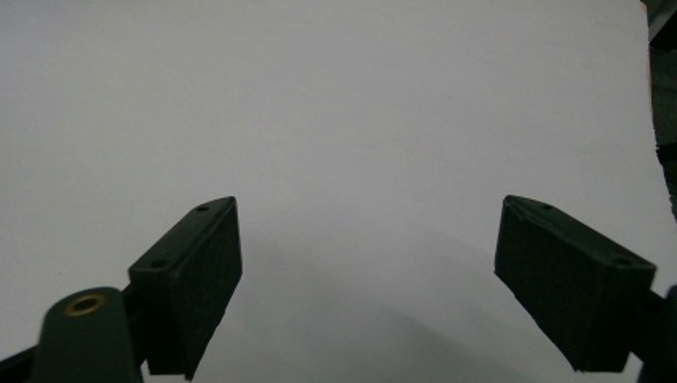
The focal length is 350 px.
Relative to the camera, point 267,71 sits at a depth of 21.1 cm.
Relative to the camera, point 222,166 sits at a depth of 16.3 cm.
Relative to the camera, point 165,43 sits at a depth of 22.1 cm.
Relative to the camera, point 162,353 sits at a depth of 6.6 cm.
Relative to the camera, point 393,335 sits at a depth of 12.2 cm.
